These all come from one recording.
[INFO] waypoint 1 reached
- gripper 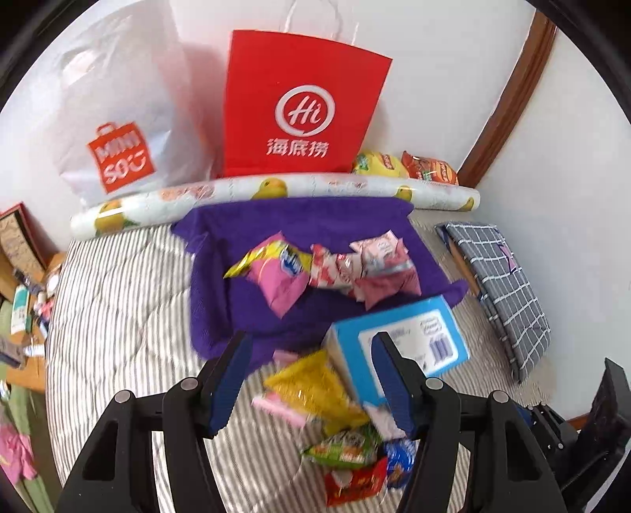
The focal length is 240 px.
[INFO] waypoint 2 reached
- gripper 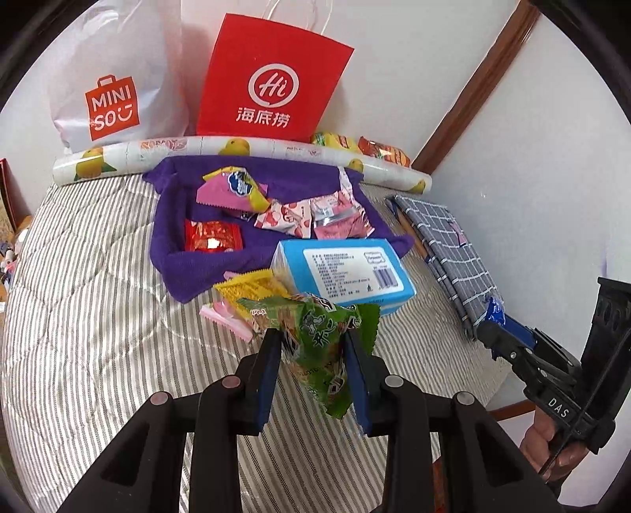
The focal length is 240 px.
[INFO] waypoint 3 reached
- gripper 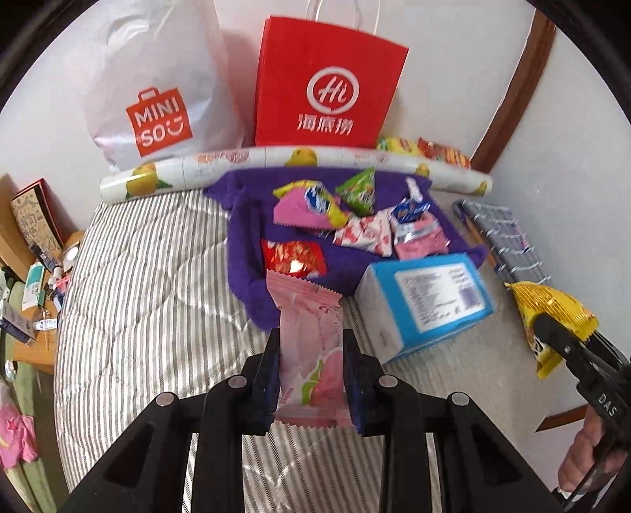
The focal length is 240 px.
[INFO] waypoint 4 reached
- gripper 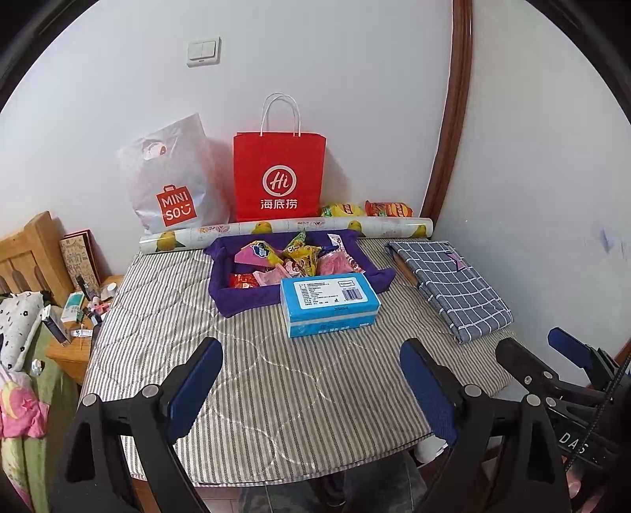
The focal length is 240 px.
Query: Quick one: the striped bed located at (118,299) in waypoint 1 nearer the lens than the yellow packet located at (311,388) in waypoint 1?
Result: No.
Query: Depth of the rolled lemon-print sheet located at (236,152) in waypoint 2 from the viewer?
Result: 34.2 cm.
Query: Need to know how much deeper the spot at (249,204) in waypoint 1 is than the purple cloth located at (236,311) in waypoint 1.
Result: 6.1 cm.
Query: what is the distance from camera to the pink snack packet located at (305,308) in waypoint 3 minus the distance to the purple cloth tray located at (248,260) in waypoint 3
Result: -11.6 cm.
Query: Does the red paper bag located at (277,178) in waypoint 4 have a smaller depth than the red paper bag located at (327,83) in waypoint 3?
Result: No.
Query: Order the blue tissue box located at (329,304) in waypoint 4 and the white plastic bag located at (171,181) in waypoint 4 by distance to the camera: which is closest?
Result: The blue tissue box.
